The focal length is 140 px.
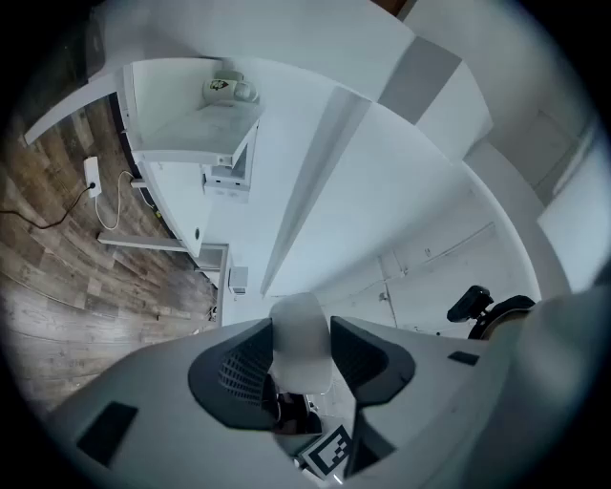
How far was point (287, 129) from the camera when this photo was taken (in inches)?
27.66

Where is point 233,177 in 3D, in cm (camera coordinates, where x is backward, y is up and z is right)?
(-64.8, 34.0, -35.4)

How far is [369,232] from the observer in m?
1.553

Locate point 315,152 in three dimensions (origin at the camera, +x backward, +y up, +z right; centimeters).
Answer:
(-85.4, 60.8, 7.9)

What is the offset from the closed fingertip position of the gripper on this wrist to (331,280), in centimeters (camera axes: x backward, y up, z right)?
(-318.6, -79.8, 65.7)

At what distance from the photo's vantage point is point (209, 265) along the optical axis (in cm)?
216.8

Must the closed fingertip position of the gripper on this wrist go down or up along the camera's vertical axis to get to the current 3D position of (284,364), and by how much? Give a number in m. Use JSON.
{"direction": "down", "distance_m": 0.047}

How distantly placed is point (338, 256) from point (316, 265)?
1.395 feet

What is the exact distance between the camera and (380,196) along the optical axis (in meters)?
1.060

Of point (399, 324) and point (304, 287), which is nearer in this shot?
point (399, 324)

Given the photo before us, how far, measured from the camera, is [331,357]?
0.102 meters

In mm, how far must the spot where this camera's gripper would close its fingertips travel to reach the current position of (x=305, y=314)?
7

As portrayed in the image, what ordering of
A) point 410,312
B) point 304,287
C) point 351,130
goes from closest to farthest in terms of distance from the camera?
1. point 351,130
2. point 410,312
3. point 304,287

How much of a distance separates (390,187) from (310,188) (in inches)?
25.18

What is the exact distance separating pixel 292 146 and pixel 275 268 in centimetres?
198.6

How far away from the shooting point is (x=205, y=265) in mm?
2149

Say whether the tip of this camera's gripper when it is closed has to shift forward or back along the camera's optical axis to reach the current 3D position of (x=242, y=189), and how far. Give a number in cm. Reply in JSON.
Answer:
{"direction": "forward", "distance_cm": 57.2}

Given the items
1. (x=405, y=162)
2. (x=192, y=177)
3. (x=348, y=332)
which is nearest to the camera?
(x=348, y=332)

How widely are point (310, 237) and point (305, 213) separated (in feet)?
1.017

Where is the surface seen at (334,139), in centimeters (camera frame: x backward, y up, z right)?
(-78.5, 66.2, 19.7)

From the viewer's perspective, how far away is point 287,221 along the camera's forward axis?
145.9 cm

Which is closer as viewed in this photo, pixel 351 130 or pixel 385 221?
pixel 351 130

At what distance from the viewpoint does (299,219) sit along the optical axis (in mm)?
1409

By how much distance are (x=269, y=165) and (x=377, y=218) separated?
1096 mm

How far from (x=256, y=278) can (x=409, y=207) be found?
2957mm

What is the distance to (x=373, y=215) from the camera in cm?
128.1

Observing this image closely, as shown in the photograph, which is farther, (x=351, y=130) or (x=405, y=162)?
(x=405, y=162)
